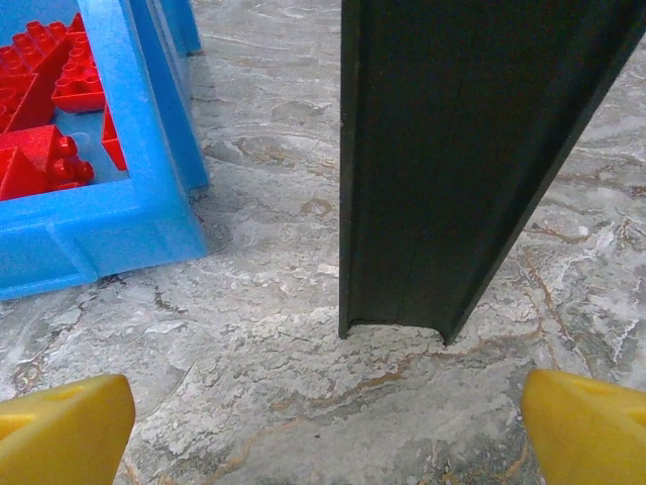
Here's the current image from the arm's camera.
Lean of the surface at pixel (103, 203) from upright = 78 degrees
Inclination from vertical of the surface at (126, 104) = 34 degrees
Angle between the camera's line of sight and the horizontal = 54 degrees
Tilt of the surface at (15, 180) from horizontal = 87 degrees
